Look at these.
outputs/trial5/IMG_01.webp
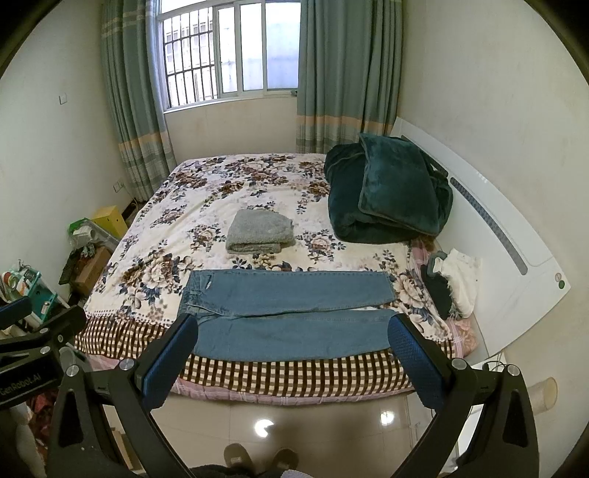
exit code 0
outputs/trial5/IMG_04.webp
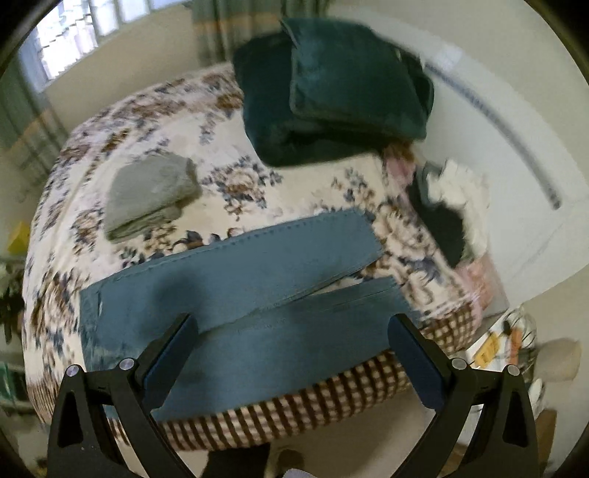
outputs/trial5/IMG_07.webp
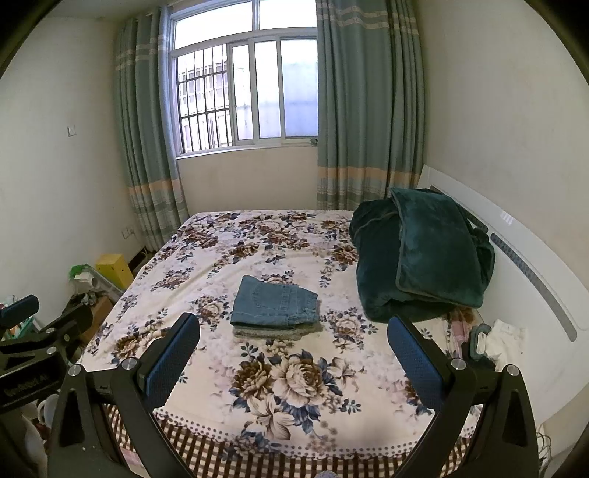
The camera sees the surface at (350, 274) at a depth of 1.078 m.
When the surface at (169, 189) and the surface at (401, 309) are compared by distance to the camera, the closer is the surface at (401, 309).
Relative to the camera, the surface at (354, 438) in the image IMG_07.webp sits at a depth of 0.447 m.
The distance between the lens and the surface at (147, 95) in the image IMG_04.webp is 0.751 m.
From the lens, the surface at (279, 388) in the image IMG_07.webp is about 0.612 m away.
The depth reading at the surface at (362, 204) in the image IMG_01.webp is 0.911 m.
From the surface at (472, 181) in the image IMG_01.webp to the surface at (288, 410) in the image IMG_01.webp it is 1.424 m.
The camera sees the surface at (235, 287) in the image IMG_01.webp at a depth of 0.857 m.
